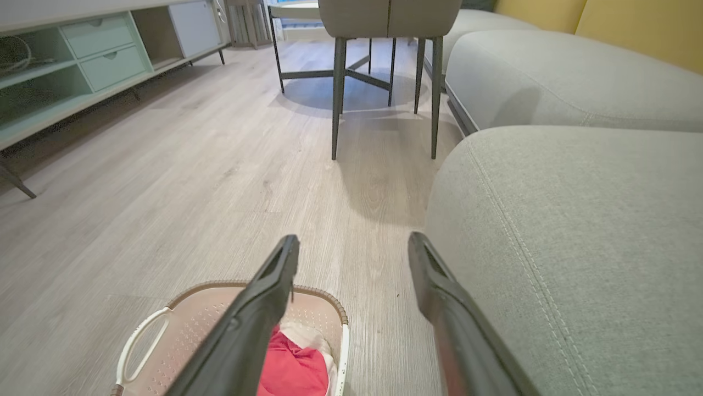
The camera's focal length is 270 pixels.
* **Euclidean distance pixel <257, 176> to pixel <146, 284> (m):** 0.474
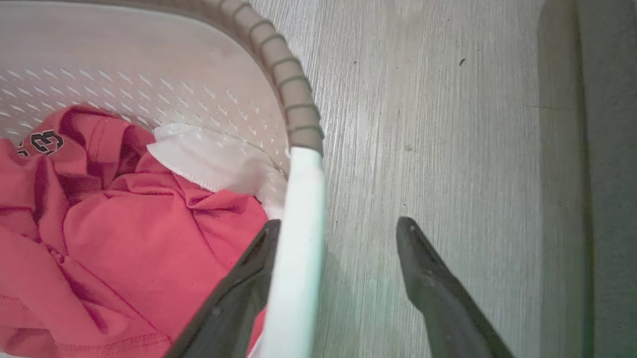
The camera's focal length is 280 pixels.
* **Euclidean distance pixel <341, 146> to pixel <585, 259> (m):** 0.227
